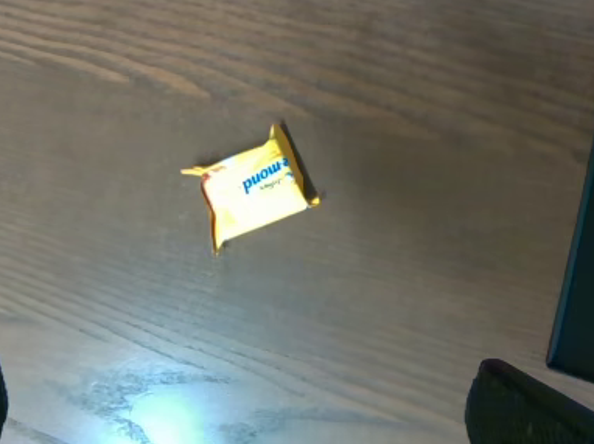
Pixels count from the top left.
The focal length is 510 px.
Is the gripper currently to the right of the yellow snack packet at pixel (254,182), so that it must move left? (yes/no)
No.
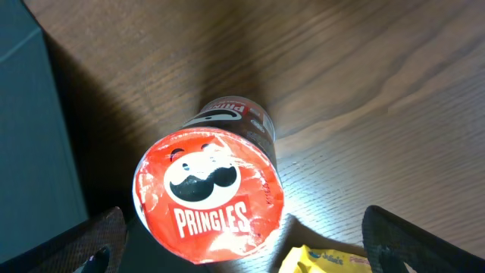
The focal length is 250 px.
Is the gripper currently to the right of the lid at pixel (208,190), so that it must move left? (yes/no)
Yes.
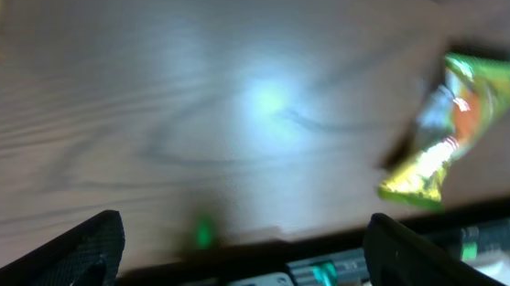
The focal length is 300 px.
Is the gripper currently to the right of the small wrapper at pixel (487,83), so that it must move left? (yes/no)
No.
